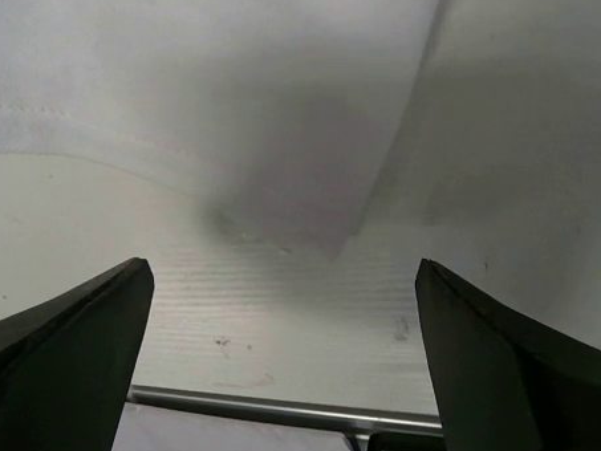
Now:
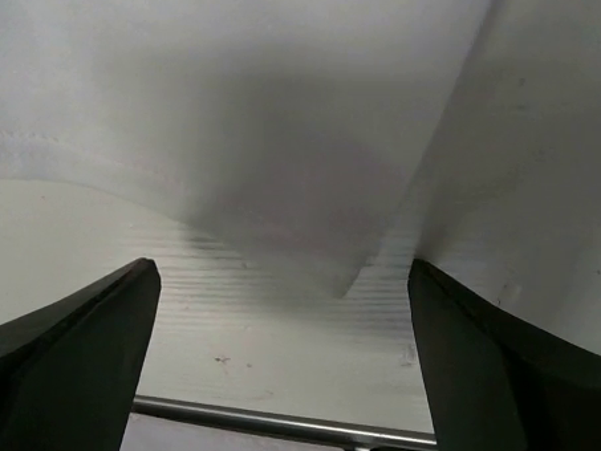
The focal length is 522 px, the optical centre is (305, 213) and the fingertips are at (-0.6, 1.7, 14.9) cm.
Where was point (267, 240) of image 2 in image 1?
[264, 209]
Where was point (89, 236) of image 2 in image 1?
[96, 216]
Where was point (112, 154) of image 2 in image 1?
[117, 127]
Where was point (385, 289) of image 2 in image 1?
[376, 257]
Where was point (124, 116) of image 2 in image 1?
[129, 88]
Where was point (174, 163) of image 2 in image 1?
[176, 135]
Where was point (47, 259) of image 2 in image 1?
[55, 242]
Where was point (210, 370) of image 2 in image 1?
[210, 354]
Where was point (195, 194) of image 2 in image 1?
[198, 166]
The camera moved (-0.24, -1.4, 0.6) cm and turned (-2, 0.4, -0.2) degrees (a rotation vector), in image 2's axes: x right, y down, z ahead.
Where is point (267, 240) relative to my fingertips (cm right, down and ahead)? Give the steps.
Match in image 1: (264, 209)
Lens distortion: small
Corrected for the turn = (264, 209) rotated by (2, -0.4, 0.2) degrees = (260, 191)
Shift in y = 191 − 240 = -49 px
Pixels from centre = 191 − 213 = -22 px
Depth = (focal length × move down − pixels from centre × move ahead) ÷ shift = (522 × (-1.4) − (-22) × 0.6) ÷ (-49) = (-730.8 − (-13.2)) ÷ (-49) = -717.6 ÷ (-49) = 14.6 cm
Right of the camera = (x − centre x) × depth ÷ focal length = (267 − 305) × 14.6 ÷ 522 = -1.1 cm
Down from the camera = (y − centre y) × depth ÷ focal length = (240 − 213) × 14.6 ÷ 522 = 0.8 cm
Offset = (right, down, depth) − fingertips = (-1.1, 0.8, 14.6) − (-0.6, 1.7, 14.9) = (-0.5, -0.9, -0.3) cm
Between the fingers? maybe
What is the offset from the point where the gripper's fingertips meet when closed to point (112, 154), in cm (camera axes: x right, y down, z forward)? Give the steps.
Match in image 1: (117, 127)
Lens distortion: small
Corrected for the turn = (117, 127) rotated by (2, -0.4, 0.2) degrees = (112, 107)
Shift in y = 107 − 154 = -47 px
Pixels from centre = 107 − 213 = -106 px
Depth = (focal length × move down − pixels from centre × move ahead) ÷ shift = (522 × (-1.4) − (-106) × 0.6) ÷ (-47) = (-730.8 − (-63.6)) ÷ (-47) = -667.2 ÷ (-47) = 14.2 cm
Right of the camera = (x − centre x) × depth ÷ focal length = (112 − 305) × 14.2 ÷ 522 = -5.3 cm
Down from the camera = (y − centre y) × depth ÷ focal length = (154 − 213) × 14.2 ÷ 522 = -1.6 cm
Offset = (right, down, depth) − fingertips = (-5.3, -1.6, 14.2) − (-0.6, 1.7, 14.9) = (-4.7, -3.3, -0.7) cm
Between the fingers? no
